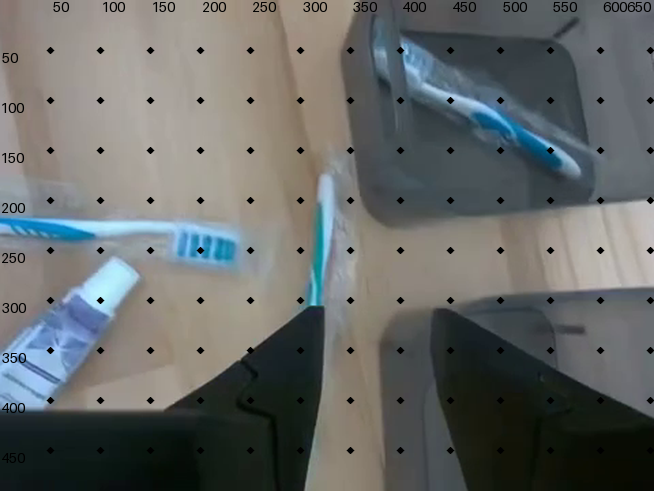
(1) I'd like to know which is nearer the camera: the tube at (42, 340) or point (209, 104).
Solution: tube at (42, 340)
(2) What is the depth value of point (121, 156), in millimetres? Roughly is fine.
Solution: 221
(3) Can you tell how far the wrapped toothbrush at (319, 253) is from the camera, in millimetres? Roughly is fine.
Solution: 237
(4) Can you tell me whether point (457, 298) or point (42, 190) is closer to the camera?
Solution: point (42, 190)
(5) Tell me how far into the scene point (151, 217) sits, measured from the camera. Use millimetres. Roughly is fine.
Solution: 221
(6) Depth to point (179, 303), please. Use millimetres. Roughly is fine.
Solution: 220
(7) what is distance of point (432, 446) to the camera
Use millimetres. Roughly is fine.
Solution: 244
